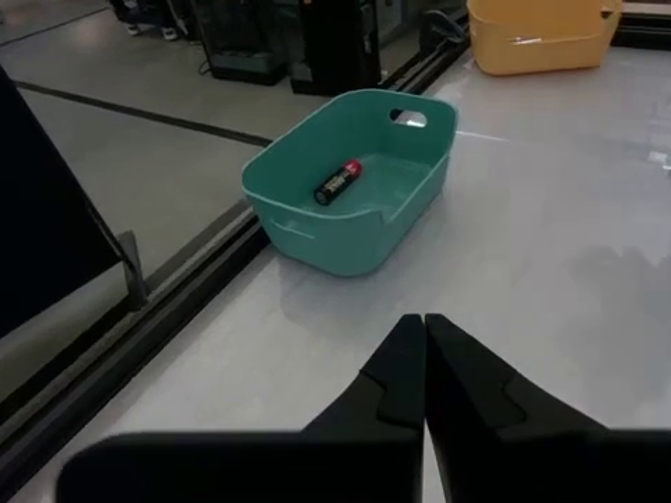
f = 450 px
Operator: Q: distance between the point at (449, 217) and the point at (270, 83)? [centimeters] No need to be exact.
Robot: 264cm
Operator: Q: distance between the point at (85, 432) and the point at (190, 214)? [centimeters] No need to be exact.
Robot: 165cm
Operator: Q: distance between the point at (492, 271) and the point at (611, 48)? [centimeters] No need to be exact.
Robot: 41cm
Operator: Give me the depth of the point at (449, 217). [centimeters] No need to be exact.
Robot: 33cm
